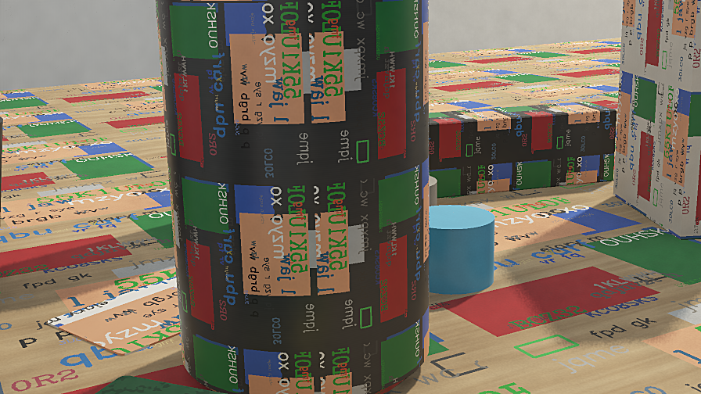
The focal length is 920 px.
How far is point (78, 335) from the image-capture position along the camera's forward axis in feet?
1.19

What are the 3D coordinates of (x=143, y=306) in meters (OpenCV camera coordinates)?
(-0.089, 0.047, 0.393)

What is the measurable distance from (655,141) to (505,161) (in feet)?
0.33

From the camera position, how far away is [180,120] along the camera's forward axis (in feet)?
0.94

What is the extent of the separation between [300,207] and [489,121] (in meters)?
0.30

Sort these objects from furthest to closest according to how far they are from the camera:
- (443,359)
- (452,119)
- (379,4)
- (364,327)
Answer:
1. (452,119)
2. (443,359)
3. (364,327)
4. (379,4)

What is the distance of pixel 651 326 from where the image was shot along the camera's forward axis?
36.2 centimetres

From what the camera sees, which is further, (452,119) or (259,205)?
(452,119)

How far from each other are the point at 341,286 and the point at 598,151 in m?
0.34

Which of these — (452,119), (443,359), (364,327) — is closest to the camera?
(364,327)

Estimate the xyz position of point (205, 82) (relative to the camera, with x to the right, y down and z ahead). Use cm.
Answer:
(-4.3, -3.4, 27.5)

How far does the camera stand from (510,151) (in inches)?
22.15

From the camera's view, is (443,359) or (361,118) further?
(443,359)

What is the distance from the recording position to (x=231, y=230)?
28.3cm

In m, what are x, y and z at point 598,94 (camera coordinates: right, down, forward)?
(0.253, -0.104, 0.936)

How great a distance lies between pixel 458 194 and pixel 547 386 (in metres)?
0.26

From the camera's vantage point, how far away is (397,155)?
287 millimetres

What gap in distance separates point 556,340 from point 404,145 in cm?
11.3

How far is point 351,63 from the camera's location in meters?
0.27

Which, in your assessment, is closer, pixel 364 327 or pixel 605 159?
pixel 364 327

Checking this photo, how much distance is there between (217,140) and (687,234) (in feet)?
0.94

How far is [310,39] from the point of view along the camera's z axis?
264mm

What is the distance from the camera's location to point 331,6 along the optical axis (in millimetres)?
264
